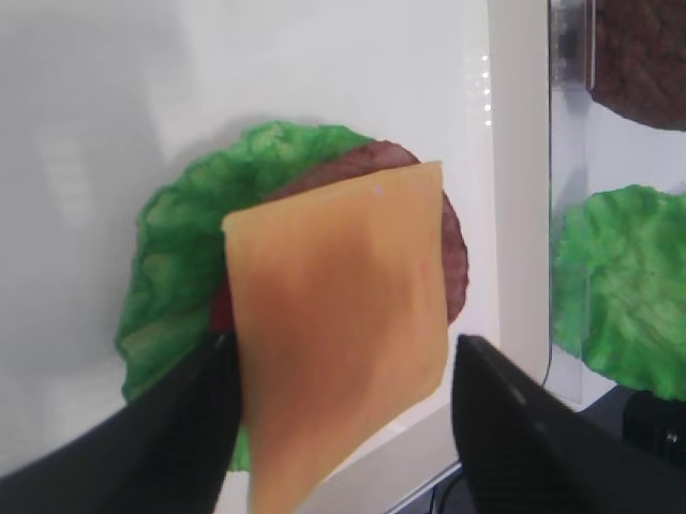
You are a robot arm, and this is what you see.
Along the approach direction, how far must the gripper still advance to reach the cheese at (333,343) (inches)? 0.7
